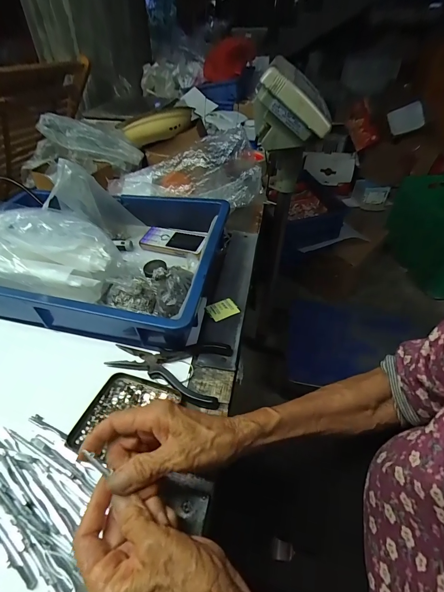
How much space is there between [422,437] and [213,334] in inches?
10.24

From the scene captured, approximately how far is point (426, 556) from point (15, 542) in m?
0.332

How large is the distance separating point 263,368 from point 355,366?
0.339 m

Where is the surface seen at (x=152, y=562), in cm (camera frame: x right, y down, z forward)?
(-4.3, 16.4, 18.8)

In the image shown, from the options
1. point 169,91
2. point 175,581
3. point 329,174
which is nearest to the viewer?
point 175,581

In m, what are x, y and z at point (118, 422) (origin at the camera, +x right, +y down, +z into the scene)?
(-0.085, 0.104, 0.252)

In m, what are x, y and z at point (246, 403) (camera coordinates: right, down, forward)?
(0.090, 0.398, 1.131)

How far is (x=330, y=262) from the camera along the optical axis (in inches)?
52.46

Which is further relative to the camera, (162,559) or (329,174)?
(329,174)

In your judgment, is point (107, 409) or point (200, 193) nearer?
point (107, 409)

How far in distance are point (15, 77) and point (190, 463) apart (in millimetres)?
1436

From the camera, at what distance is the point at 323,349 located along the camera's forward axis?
113.0 centimetres

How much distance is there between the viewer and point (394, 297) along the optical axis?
4.816ft

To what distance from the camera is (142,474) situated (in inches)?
9.08

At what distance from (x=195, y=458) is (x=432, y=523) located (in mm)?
184

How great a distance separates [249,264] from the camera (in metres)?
0.580

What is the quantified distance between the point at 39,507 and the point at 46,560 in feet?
0.138

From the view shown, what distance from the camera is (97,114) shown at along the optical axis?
112.5cm

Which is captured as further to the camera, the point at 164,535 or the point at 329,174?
the point at 329,174

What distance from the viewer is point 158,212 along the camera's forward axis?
60.7 cm

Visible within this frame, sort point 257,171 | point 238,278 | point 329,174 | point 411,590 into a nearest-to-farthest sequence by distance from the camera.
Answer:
1. point 411,590
2. point 238,278
3. point 257,171
4. point 329,174

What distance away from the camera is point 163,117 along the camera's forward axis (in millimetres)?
795

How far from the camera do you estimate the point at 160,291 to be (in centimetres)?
43.9
